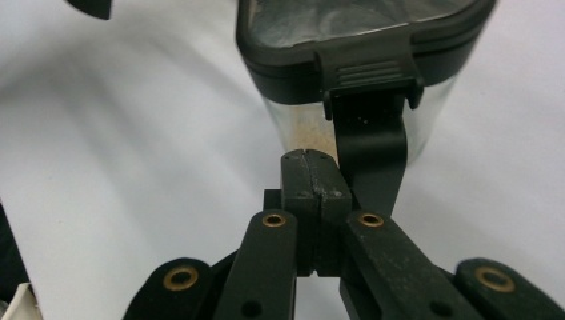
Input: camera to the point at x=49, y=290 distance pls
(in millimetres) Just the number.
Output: 165
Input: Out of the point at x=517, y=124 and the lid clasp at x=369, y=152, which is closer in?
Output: lid clasp at x=369, y=152
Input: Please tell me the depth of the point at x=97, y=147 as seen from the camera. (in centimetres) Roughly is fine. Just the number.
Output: 21
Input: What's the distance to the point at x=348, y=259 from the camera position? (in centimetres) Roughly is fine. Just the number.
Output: 7
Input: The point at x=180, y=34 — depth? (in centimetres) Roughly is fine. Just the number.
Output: 24
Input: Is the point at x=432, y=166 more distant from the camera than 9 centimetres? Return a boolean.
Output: True
